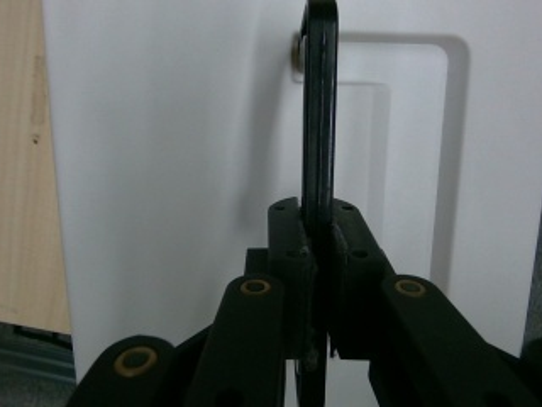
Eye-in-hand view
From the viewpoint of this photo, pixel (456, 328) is 61 millimetres away.
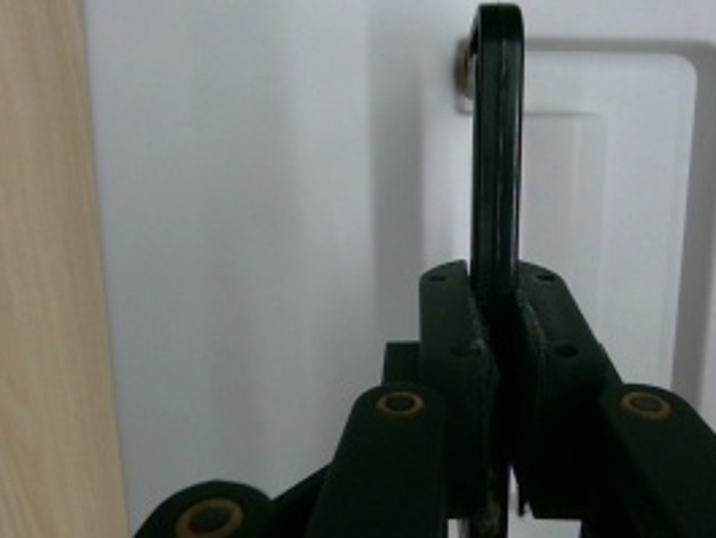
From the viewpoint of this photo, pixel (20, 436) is 342 millimetres away.
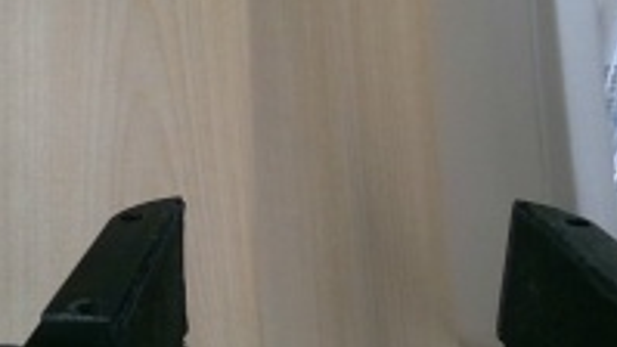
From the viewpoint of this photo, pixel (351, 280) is 240 millimetres away.
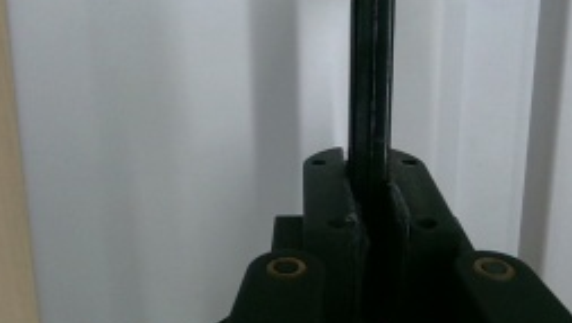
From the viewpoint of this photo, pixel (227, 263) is 312 millimetres away.
